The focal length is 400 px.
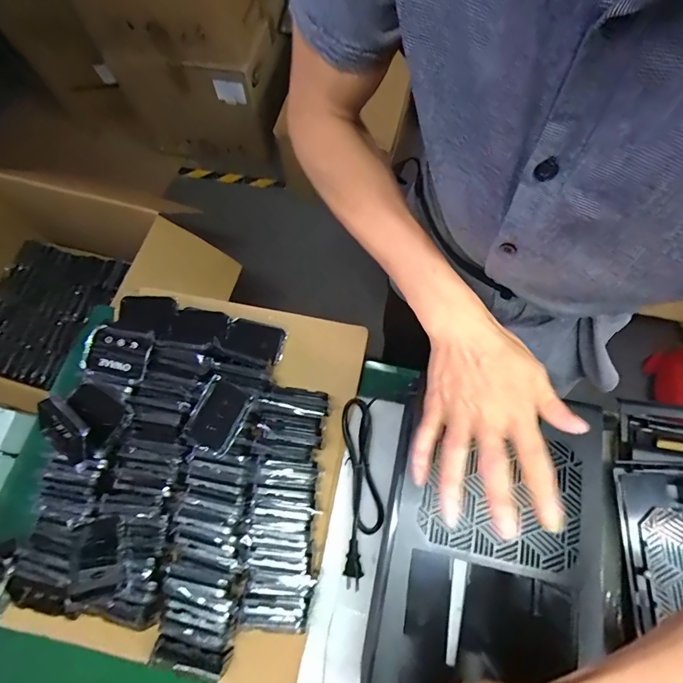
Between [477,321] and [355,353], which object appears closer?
[477,321]

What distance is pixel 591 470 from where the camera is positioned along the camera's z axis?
0.426m

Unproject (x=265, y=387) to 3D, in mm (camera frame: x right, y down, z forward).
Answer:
(-104, 63, 552)

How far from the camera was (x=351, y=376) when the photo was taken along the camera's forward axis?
24.23 inches

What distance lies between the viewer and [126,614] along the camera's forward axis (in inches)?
18.37

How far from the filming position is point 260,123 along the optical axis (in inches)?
65.44

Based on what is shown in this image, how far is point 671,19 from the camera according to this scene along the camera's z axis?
151mm

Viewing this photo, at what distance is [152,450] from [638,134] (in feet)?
1.882

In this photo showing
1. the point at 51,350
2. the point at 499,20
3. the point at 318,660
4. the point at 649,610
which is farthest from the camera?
the point at 51,350

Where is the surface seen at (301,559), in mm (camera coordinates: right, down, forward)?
(-48, 260, 481)

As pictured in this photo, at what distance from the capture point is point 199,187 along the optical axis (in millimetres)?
1680

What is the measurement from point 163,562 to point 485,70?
1.872ft

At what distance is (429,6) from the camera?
207mm

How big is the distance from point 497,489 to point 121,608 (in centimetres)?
45.8

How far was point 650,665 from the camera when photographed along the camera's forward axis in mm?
273

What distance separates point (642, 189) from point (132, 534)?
592 millimetres

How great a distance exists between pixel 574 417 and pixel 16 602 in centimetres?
66.9

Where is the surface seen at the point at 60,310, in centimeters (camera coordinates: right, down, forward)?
(-69.8, -7.8, 100.4)

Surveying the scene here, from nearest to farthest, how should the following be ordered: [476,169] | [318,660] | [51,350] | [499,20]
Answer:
[499,20]
[476,169]
[318,660]
[51,350]

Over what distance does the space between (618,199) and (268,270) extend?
4.679 feet

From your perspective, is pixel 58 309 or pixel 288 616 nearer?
pixel 288 616

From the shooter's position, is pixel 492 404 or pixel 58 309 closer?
pixel 492 404

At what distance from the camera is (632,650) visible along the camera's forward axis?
0.292 m
